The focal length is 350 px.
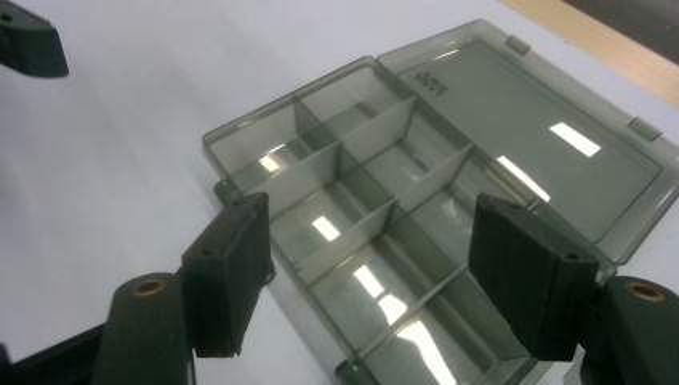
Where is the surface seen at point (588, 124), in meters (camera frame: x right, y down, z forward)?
(0.198, -0.054, 0.273)

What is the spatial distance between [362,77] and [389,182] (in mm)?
78

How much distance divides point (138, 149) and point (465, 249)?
0.757 ft

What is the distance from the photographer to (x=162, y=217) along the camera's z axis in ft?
0.722

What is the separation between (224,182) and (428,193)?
12.2cm

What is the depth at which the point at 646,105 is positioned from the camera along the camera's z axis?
0.941 ft

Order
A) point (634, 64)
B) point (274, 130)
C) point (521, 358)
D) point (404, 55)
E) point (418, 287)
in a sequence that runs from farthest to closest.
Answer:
point (634, 64)
point (404, 55)
point (274, 130)
point (418, 287)
point (521, 358)

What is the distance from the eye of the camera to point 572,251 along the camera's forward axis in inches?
2.61

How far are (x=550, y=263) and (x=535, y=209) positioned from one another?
138 millimetres

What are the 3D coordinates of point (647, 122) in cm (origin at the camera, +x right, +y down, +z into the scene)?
(24.5, -5.5, 27.4)

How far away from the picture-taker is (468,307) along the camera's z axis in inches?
7.29

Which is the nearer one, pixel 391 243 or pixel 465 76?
pixel 391 243

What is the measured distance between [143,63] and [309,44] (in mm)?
140

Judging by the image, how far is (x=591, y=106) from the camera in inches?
11.13

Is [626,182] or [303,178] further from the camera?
[626,182]

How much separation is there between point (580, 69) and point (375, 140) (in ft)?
0.712

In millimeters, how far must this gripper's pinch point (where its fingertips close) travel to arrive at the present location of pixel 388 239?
107

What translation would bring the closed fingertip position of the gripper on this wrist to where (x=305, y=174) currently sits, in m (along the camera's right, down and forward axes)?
(-0.029, -0.017, 0.092)

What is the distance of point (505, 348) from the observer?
0.178 metres

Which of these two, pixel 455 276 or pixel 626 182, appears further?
pixel 626 182

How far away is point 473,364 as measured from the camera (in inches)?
7.19

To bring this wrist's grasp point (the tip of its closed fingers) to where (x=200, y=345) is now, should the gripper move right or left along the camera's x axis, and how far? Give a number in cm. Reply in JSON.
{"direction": "left", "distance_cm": 3.5}

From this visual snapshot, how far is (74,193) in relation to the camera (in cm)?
22.6

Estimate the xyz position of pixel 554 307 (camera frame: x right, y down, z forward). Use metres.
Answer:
(0.041, 0.022, 0.066)

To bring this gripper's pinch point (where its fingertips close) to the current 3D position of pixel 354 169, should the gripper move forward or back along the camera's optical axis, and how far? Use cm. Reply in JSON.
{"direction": "forward", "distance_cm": 9.1}

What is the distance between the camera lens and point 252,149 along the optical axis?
23.3 centimetres

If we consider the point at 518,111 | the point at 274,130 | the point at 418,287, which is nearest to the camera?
the point at 418,287
